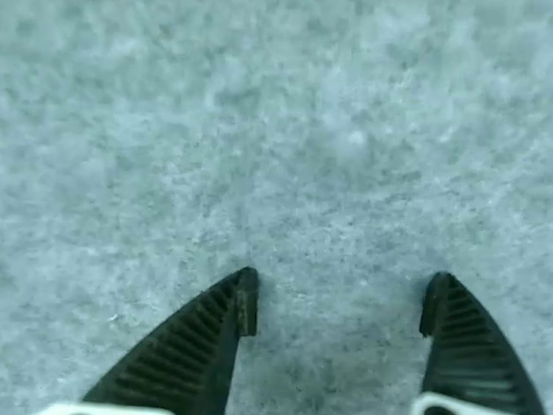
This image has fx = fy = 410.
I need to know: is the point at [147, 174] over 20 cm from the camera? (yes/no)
No.

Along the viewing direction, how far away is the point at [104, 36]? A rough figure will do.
Roughly 9 cm.

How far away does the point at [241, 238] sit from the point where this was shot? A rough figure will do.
Roughly 11 cm.

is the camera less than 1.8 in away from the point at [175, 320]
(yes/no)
No.

